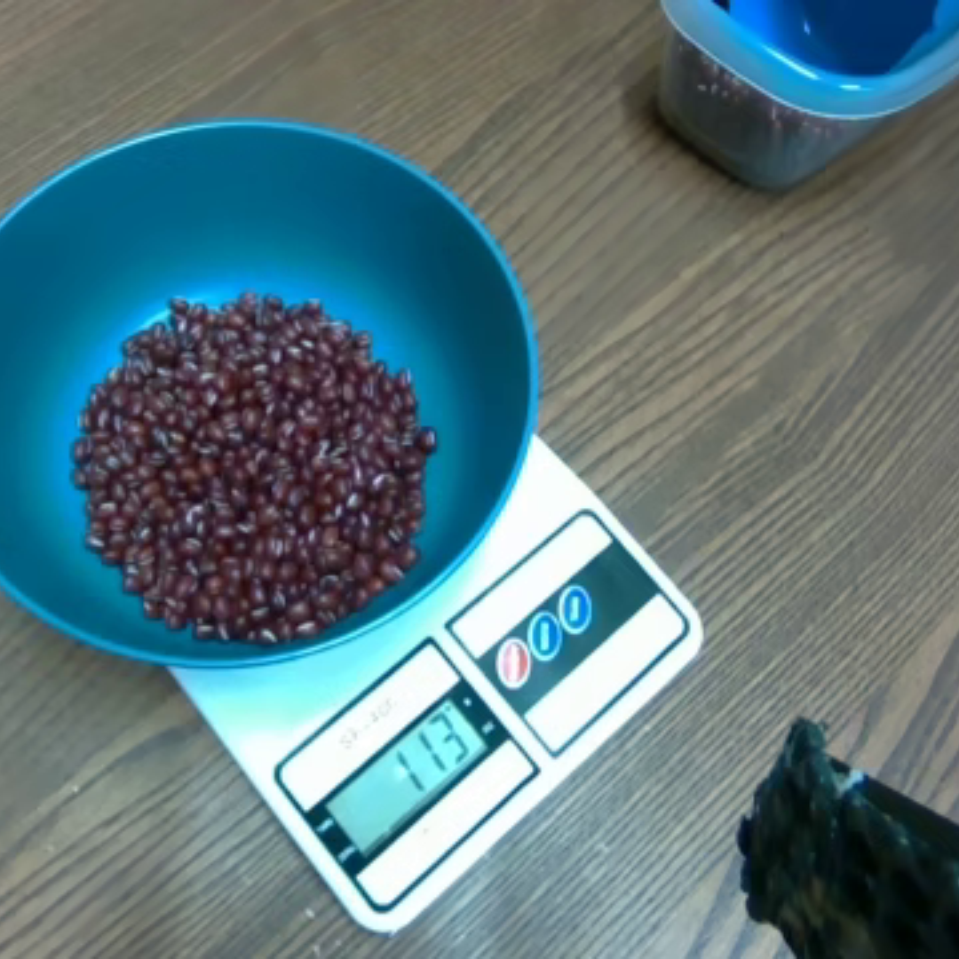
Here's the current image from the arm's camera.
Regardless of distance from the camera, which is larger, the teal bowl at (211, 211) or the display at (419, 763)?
teal bowl
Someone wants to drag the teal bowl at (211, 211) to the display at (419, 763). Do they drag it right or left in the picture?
right
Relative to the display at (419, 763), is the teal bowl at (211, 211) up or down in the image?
up
